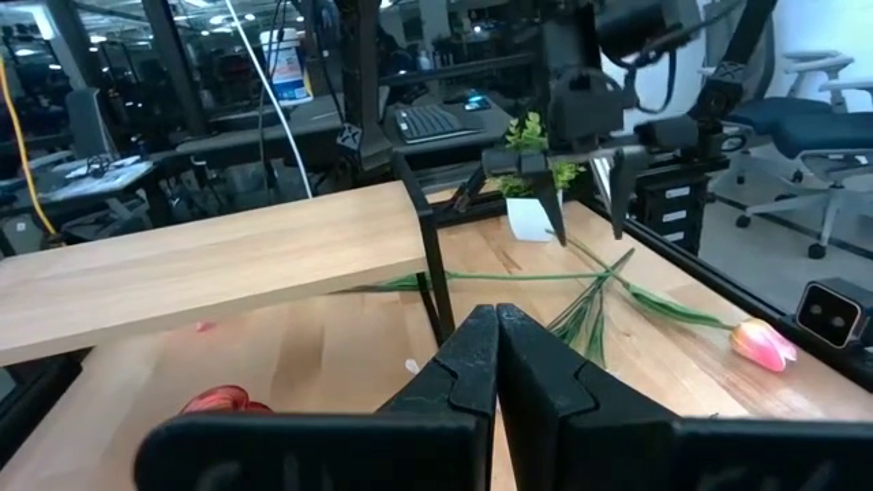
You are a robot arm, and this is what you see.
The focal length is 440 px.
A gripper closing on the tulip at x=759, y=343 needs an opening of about 3 centimeters.
